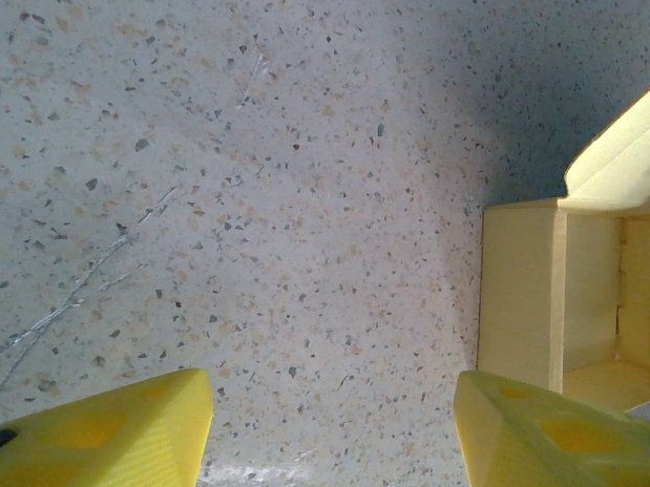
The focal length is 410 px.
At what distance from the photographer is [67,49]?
0.116 meters

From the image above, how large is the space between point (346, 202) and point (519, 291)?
0.095 meters

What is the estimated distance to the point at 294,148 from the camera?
6.07 inches

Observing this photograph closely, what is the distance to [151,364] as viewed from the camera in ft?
0.433

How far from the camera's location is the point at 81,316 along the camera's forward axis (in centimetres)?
12.1

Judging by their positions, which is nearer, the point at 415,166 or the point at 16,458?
the point at 16,458

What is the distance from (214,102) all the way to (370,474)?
166 millimetres

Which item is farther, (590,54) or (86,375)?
(590,54)

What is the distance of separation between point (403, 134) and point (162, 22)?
0.340 feet

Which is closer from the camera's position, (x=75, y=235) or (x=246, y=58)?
(x=75, y=235)

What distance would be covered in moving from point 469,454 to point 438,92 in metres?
0.157

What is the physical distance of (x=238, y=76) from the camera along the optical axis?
14.2cm

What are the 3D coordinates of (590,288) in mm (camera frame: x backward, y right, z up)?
(-257, 169, -28)

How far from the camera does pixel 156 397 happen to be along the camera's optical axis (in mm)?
75

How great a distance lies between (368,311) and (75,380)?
0.355 ft

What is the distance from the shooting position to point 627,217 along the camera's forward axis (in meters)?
0.257

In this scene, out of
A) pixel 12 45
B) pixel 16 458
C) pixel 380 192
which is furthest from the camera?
pixel 380 192

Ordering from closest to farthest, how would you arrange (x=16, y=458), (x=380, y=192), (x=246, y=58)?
(x=16, y=458) < (x=246, y=58) < (x=380, y=192)

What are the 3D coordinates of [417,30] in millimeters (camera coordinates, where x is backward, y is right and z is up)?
(-182, 42, 96)

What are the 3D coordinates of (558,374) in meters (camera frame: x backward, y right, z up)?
(-0.178, 0.102, -0.057)

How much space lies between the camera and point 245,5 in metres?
0.142

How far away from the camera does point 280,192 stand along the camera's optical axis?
0.152 meters

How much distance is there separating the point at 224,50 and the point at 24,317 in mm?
103
